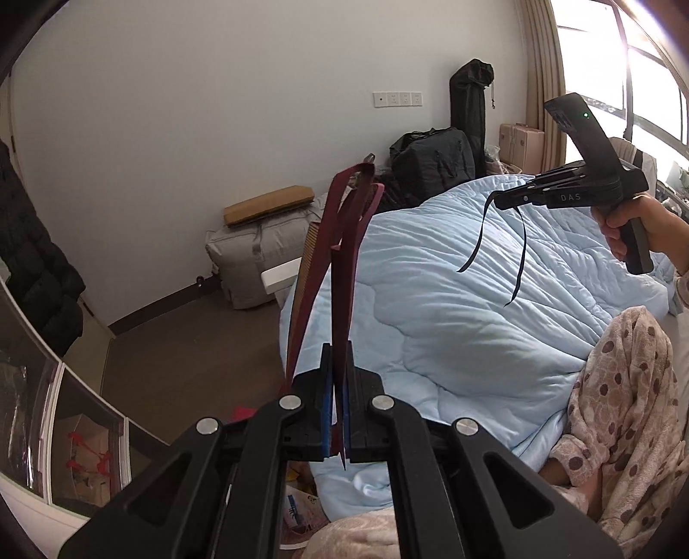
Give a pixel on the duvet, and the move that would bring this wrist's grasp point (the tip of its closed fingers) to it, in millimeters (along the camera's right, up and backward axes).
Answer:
[452, 300], offset (183, 14, -273)

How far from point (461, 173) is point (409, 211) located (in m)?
0.943

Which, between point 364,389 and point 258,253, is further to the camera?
point 258,253

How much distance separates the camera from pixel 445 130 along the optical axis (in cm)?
123.6

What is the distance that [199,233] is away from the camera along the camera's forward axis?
1183 mm

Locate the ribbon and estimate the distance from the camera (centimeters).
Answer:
(523, 249), 49.2 centimeters

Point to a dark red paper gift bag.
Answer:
[340, 257]

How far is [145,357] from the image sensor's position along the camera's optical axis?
1.059m

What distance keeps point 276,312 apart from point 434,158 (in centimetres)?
110.9

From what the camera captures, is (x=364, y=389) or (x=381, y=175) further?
(x=381, y=175)

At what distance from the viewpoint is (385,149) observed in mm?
1313

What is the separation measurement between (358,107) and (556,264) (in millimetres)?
1154

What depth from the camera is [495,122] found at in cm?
145.5

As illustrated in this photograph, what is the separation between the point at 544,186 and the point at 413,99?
57.25 inches

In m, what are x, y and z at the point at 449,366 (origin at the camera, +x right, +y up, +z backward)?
(0.162, -0.116, -0.358)

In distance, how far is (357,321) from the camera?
46.4 cm

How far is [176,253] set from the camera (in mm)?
1178

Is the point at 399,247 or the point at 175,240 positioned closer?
the point at 399,247

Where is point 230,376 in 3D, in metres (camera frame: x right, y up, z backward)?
(-0.446, -0.357, -0.961)

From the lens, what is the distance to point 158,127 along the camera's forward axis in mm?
796
